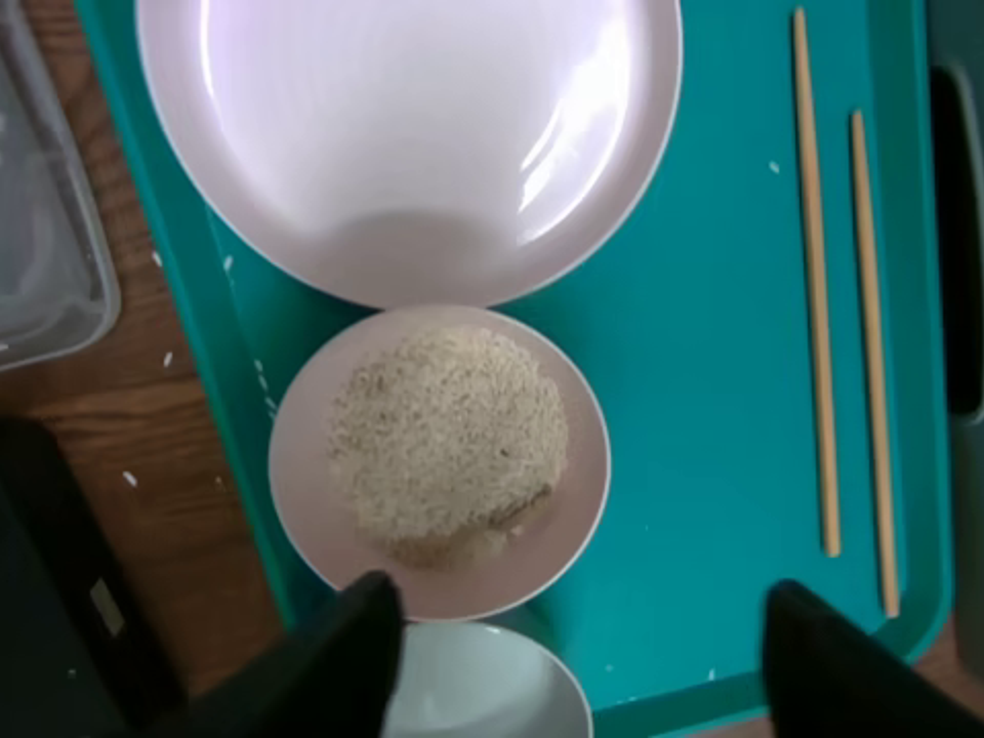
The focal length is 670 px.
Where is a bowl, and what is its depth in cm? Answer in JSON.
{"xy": [421, 140], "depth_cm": 25.3}
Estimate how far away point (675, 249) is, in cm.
27.8
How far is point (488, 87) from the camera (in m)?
0.251
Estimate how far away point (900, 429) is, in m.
0.307
